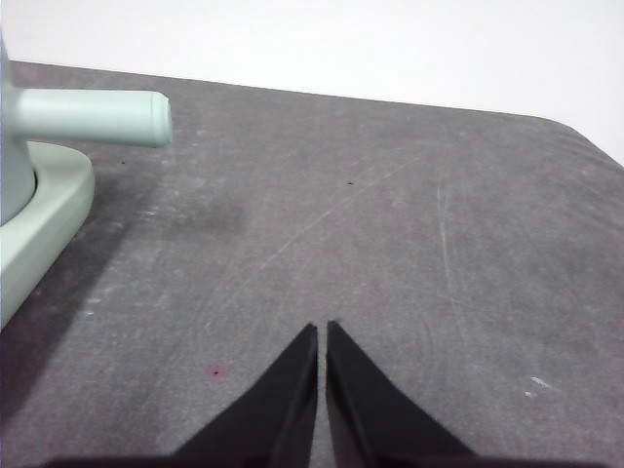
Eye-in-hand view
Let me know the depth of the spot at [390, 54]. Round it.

Somewhere near 67 cm.

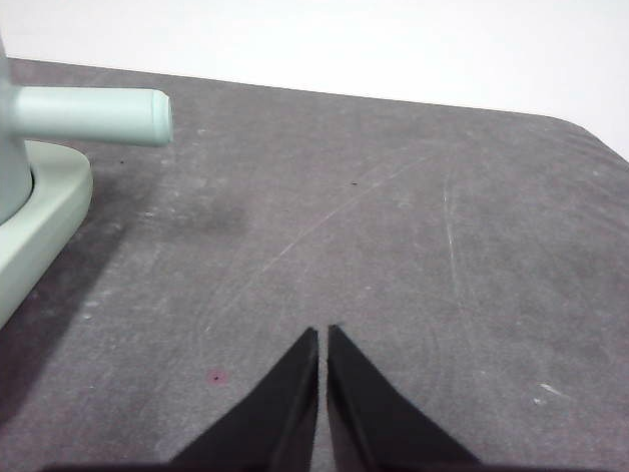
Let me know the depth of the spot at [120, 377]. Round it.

Somewhere near 24 cm.

